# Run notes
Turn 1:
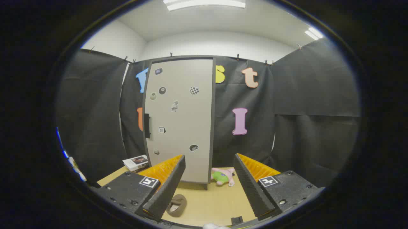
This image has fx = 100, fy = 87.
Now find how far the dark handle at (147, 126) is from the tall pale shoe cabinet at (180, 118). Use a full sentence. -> In the real scene, the tall pale shoe cabinet at (180, 118) and the dark handle at (147, 126) are separated by 0.203 meters, point to point.
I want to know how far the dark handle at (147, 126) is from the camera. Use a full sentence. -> From where the picture was taken, the dark handle at (147, 126) is about 0.502 meters away.
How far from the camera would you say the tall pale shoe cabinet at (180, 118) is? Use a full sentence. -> From the lens, the tall pale shoe cabinet at (180, 118) is about 0.497 meters away.
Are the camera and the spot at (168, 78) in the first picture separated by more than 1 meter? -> No.
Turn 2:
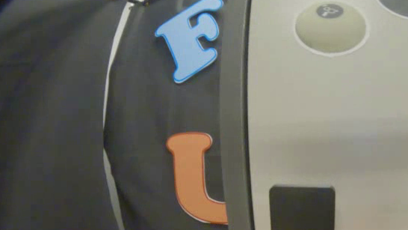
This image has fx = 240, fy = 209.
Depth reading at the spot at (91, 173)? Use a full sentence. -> Relative to the camera, the spot at (91, 173) sits at a depth of 0.825 meters.
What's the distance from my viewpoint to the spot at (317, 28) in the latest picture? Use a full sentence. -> Measured from the camera, the spot at (317, 28) in the latest picture is 0.142 meters away.
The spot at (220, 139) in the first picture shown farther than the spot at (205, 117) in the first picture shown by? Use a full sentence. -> The depth gap between the spot at (205, 117) in the first picture shown and the farther spot at (220, 139) in the first picture shown is 0.557 meters.
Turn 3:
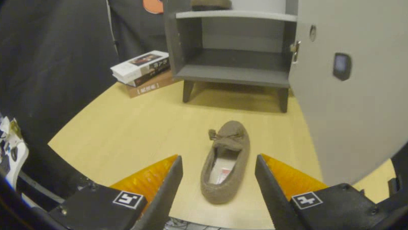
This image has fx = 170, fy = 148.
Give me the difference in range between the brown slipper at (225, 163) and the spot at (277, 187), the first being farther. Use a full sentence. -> The range offset of the brown slipper at (225, 163) beyond the spot at (277, 187) is 0.281 meters.
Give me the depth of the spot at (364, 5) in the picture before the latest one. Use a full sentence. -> From the lens, the spot at (364, 5) in the picture before the latest one is about 0.128 meters away.
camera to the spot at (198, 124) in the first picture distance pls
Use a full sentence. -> The spot at (198, 124) in the first picture appears at a camera distance of 0.498 meters.
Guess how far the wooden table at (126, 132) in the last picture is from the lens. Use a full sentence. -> The distance between the lens and the wooden table at (126, 132) in the last picture is 0.509 meters.
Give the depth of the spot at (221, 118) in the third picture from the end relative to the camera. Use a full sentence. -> The estimated depth of the spot at (221, 118) in the third picture from the end from the camera is 1.046 meters.
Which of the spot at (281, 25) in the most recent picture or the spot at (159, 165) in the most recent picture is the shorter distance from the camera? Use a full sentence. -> Weighing the spot at (281, 25) in the most recent picture against the spot at (159, 165) in the most recent picture for camera distance, the nearer is the spot at (159, 165) in the most recent picture.
